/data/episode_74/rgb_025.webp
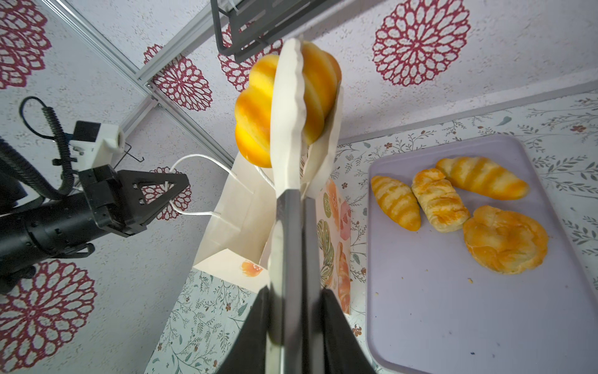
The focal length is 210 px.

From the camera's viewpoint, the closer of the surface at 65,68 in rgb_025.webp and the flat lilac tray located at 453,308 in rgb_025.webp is the flat lilac tray located at 453,308 in rgb_025.webp.
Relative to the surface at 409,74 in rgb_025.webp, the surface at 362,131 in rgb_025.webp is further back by one hundred forty-nine millimetres.
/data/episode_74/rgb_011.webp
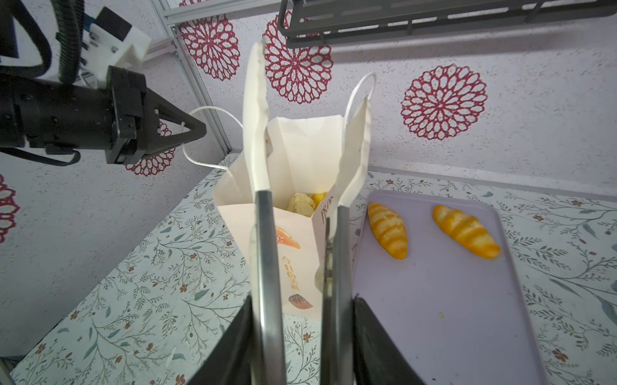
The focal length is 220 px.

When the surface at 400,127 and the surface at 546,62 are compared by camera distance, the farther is the surface at 400,127.
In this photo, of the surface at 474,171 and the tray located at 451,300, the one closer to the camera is the tray located at 451,300.
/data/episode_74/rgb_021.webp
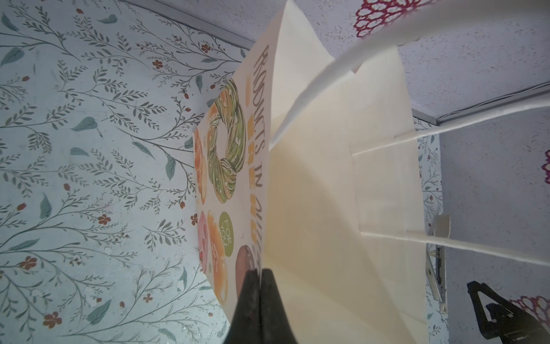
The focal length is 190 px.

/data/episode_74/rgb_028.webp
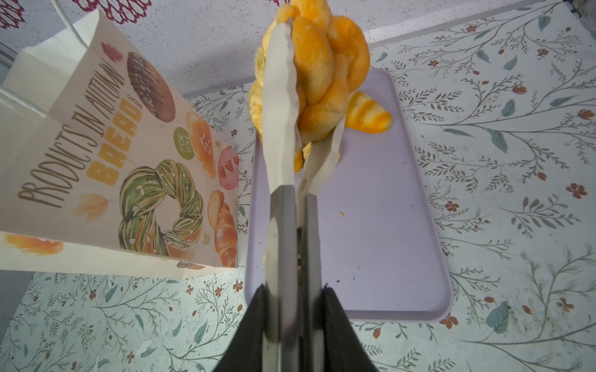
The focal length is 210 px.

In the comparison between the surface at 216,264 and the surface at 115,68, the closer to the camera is the surface at 115,68.
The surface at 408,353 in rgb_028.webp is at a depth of two hundred thirty-seven millimetres.
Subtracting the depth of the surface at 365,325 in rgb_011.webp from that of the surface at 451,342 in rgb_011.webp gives two hundred fifty-six millimetres.
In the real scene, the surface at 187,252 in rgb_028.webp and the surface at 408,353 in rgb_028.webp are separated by two hundred seventy-five millimetres, point to point.
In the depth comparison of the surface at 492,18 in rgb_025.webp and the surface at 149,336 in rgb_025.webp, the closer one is the surface at 492,18 in rgb_025.webp.
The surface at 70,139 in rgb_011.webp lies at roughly one hundred ninety-one millimetres from the camera.
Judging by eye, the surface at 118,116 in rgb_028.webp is one hundred eighty-four millimetres from the camera.
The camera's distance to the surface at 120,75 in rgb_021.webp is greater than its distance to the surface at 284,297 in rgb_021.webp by one hundred seventeen millimetres.
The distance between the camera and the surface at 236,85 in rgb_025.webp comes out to six hundred fourteen millimetres.
